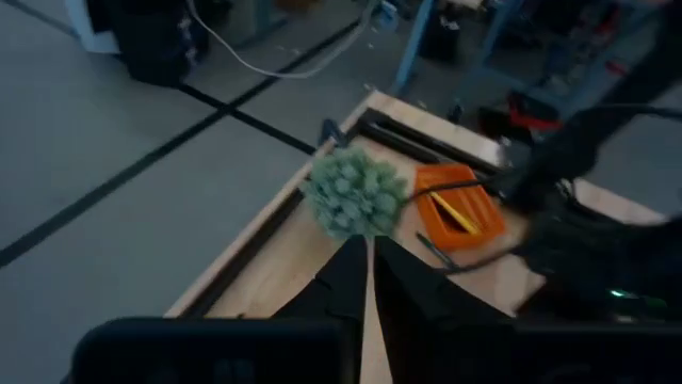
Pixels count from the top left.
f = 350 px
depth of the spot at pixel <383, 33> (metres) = 3.2
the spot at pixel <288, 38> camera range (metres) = 2.8
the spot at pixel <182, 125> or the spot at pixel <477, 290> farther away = spot at pixel <182, 125>
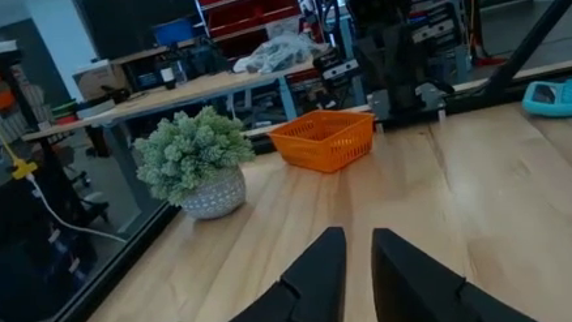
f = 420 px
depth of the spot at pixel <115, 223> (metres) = 3.0
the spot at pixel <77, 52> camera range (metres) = 5.3
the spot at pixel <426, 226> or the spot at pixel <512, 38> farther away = spot at pixel <512, 38>
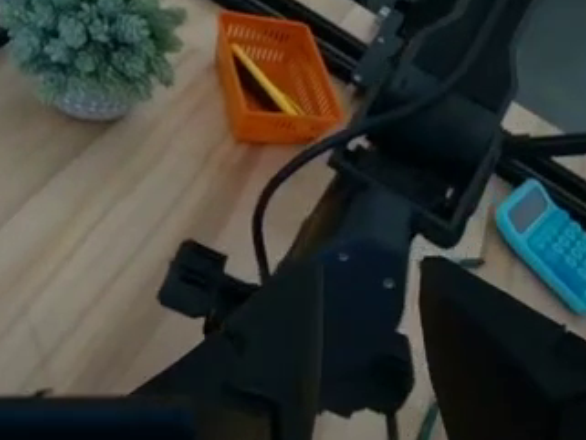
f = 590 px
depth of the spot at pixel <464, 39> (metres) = 0.3
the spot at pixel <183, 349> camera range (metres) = 0.5
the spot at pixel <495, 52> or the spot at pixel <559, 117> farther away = spot at pixel <559, 117>
